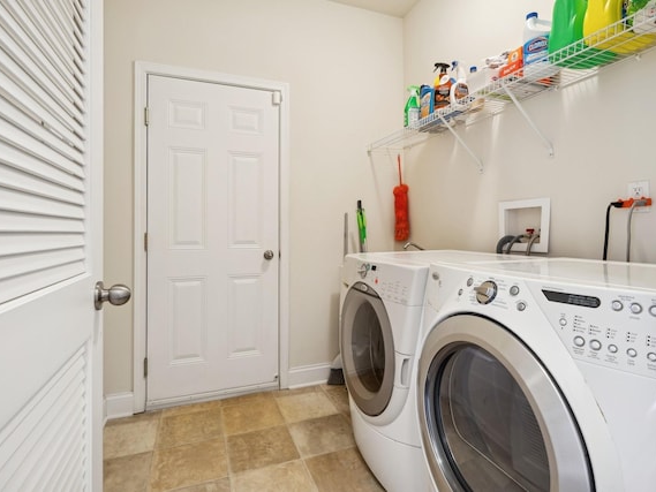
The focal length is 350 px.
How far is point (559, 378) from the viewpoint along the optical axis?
0.67m

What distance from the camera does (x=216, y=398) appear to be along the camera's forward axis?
7.21ft

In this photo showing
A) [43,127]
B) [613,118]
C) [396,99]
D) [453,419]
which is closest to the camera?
[43,127]

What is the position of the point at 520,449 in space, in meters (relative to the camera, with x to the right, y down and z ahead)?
(0.46, 0.49, 0.82)

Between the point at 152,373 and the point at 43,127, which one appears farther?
the point at 152,373

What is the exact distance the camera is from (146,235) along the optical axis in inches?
81.0

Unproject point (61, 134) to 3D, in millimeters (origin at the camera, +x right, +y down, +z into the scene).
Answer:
(-477, -201, 638)

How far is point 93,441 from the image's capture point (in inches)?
31.8

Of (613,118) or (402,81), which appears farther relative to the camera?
(402,81)

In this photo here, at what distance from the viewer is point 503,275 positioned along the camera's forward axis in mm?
831

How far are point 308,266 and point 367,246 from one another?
462 mm

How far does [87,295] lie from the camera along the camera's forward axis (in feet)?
2.44

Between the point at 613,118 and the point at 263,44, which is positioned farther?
the point at 263,44

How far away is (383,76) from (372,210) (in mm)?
1007

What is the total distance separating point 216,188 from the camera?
85.8 inches

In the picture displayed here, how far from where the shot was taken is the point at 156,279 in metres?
2.08

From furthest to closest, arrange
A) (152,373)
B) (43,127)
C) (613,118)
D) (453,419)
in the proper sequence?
1. (152,373)
2. (613,118)
3. (453,419)
4. (43,127)

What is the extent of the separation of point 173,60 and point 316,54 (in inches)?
36.3

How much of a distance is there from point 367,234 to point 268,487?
1.64 metres

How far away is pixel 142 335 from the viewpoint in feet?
6.72

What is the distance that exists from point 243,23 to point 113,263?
1.67m

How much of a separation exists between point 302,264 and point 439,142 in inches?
47.6

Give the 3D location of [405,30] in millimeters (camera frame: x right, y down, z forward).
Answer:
(585, -1627, 2605)
